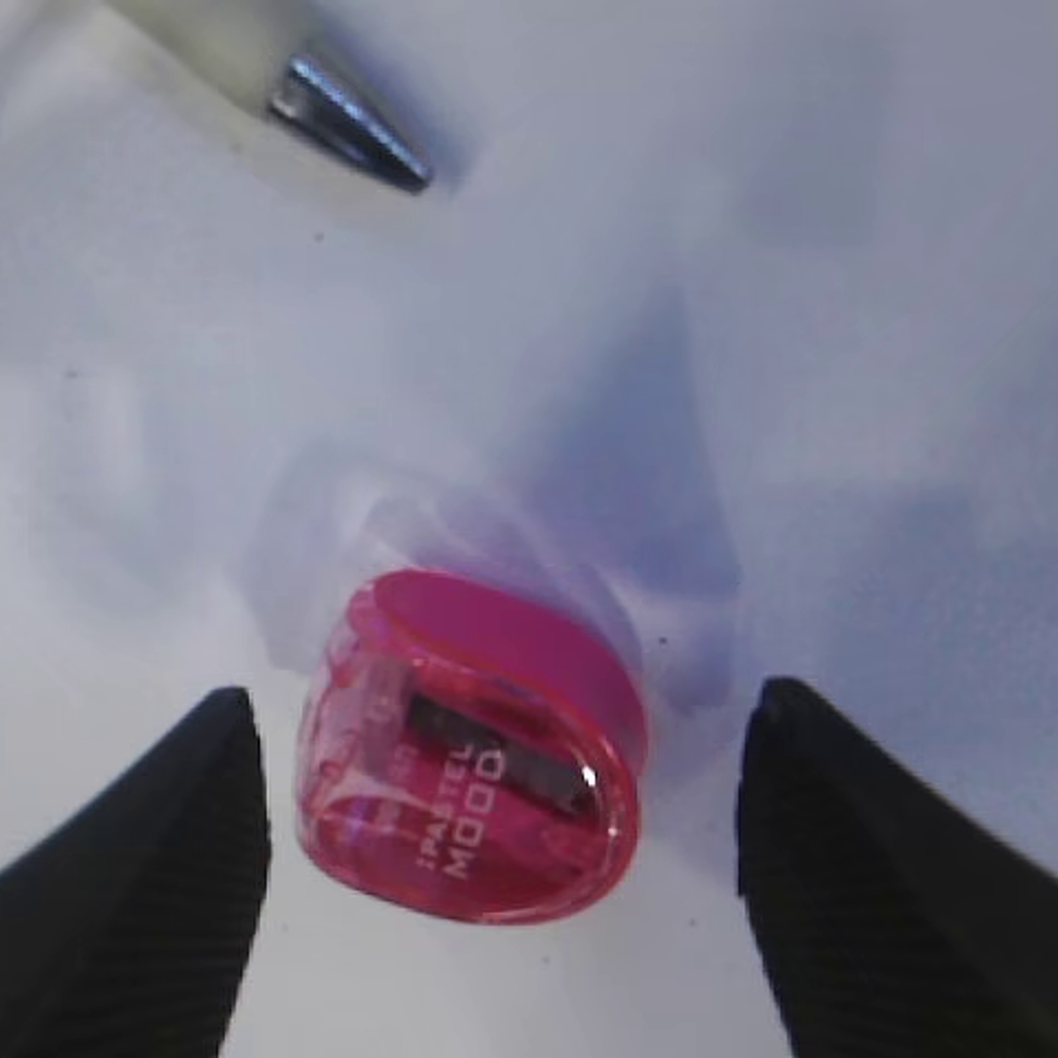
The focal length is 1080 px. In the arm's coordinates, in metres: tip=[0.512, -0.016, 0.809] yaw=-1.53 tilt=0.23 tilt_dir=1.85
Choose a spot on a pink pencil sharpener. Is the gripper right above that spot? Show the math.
Pink pencil sharpener: at (468, 779)
Spot straight below the gripper: (494, 714)
Gap right in the picture: about -0.001 m
Gap up in the picture: about -0.006 m
Picture right, in the arm's axes = (cos(yaw), sin(yaw)) = (cos(-1.53), sin(-1.53)) = (0.041, -0.999)
Picture up, in the arm's axes = (-sin(yaw), cos(yaw)) = (0.999, 0.041)
Move = gap right * picture right + gap up * picture up = -0.001 * (0.041, -0.999) + (-0.006) * (0.999, 0.041) = (-0.006, 0.001) m
New position = tip + move = (0.512, -0.016) + (-0.006, 0.001) = (0.506, -0.015) m
Length of the move = sqrt((-0.006)^2 + 0.001^2) = 0.006 m
Lined up (within 0.02 m)? 0.006 < 0.02, so yes
